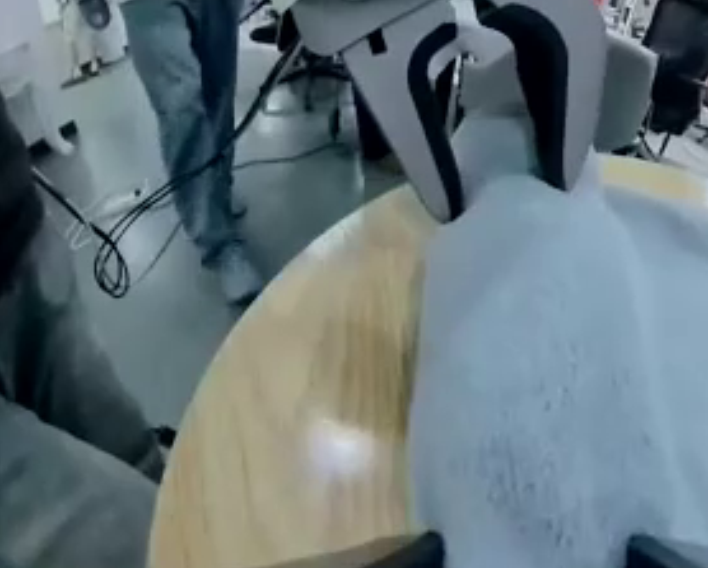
How much distance separates the camera from pixel (197,393)?
=> 6.1 inches
In this picture, how far from the camera is pixel (347,477)?
=> 4.9 inches
How much extra distance from the camera does pixel (688,47) have compared with pixel (222,559)?
=> 45.0 inches
How far from the camera would you say pixel (518,210) is?
=> 6.1 inches
Where along the depth axis is pixel (373,469), counting from the camera?
=> 4.9 inches
distance from camera to pixel (401,332)?
=> 6.4 inches
